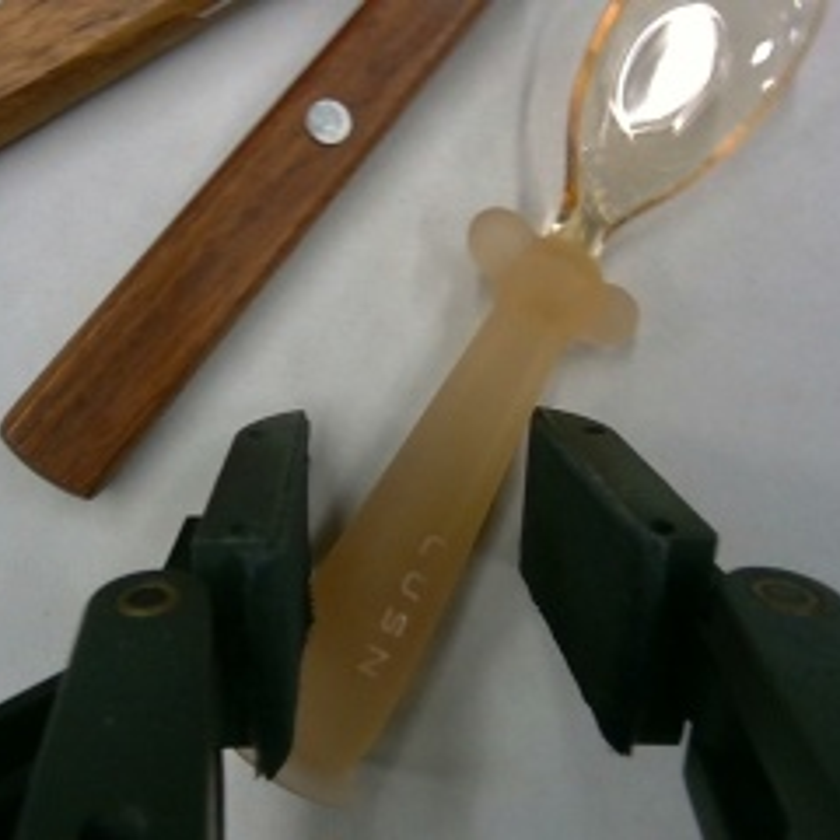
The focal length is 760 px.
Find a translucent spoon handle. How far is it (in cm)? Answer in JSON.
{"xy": [390, 568], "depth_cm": 8.9}
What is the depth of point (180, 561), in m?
0.083
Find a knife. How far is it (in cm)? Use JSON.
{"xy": [106, 386], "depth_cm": 10.2}
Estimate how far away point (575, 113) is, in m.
0.111
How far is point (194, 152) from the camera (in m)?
0.116
